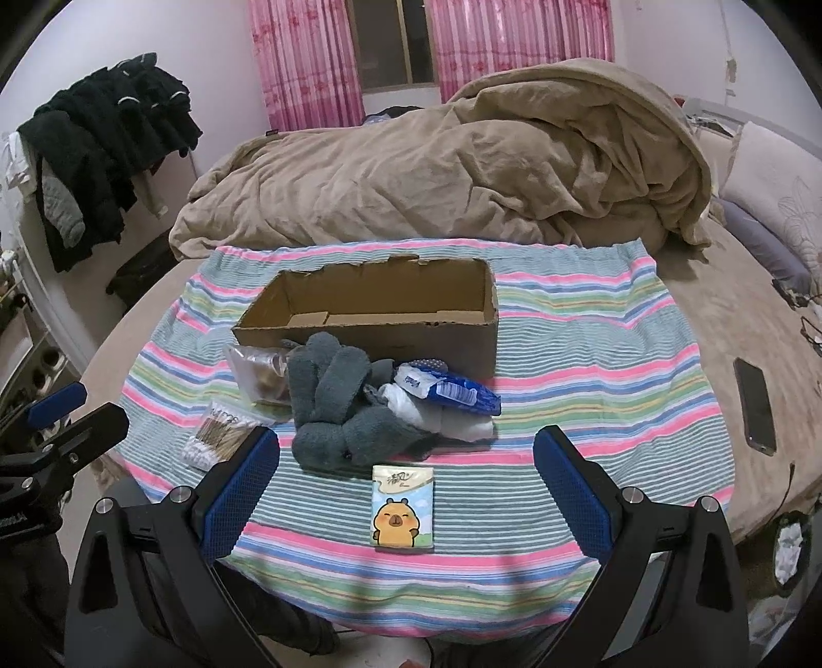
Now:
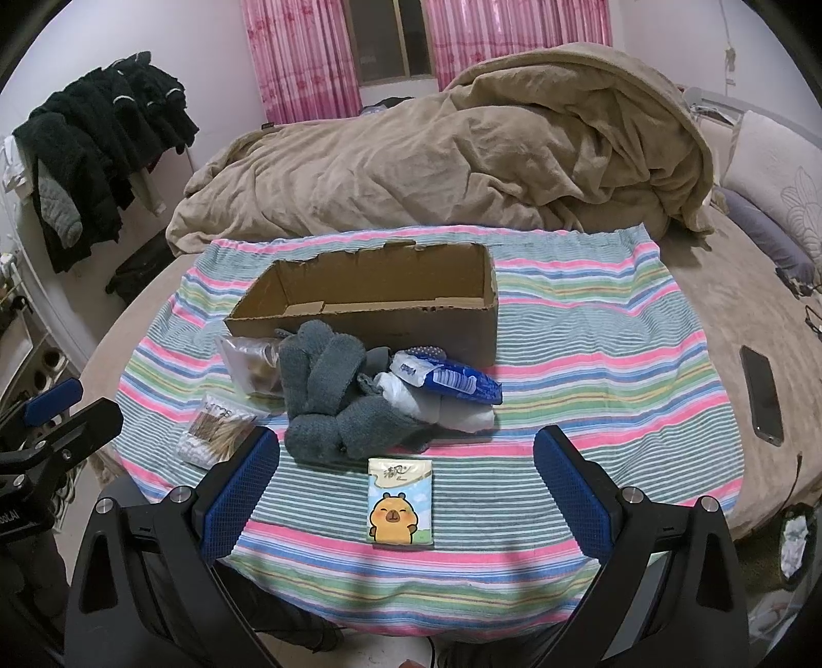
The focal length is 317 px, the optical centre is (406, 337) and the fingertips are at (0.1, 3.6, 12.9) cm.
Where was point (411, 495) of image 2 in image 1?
[413, 501]
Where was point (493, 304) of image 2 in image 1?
[493, 320]
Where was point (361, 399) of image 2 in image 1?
[367, 409]
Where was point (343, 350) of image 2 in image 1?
[349, 361]
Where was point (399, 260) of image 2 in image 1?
[402, 273]
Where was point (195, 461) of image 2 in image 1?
[202, 466]
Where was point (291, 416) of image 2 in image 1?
[298, 424]
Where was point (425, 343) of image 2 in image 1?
[428, 356]
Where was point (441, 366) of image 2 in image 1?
[443, 379]
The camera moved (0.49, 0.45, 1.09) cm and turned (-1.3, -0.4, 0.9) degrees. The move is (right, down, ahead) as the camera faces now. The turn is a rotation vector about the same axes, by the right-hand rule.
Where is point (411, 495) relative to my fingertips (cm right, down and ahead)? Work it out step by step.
In image 1: (413, 501)
Lens distortion: small
Without the rotation = (413, 501) rotated by (1.3, 0.4, -0.9) degrees = (418, 492)
Disparity in x = 418 − 411 = 7 px, too small to triangulate
Estimated depth ≈ 20.1 cm
Right of the camera ≈ 0.3 cm
Down from the camera ≈ 11.0 cm
From the fingertips = (right, down, depth) − fingertips = (0.3, 11.0, 20.1) − (0.1, 3.6, 12.9) = (0.2, 7.4, 7.2) cm
Is that point where the fingertips would close? no
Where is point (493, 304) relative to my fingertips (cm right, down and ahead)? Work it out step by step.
In image 1: (493, 320)
Lens distortion: small
Without the rotation = (493, 320) rotated by (1.3, 0.4, -0.9) degrees = (495, 311)
Disparity in y = 311 − 304 = 7 px, too small to triangulate
Estimated depth ≈ 23.2 cm
Right of the camera ≈ 6.6 cm
Down from the camera ≈ -2.5 cm
From the fingertips = (right, down, depth) − fingertips = (6.6, -2.5, 23.2) − (0.1, 3.6, 12.9) = (6.5, -6.1, 10.3) cm
Is that point where the fingertips would close? no
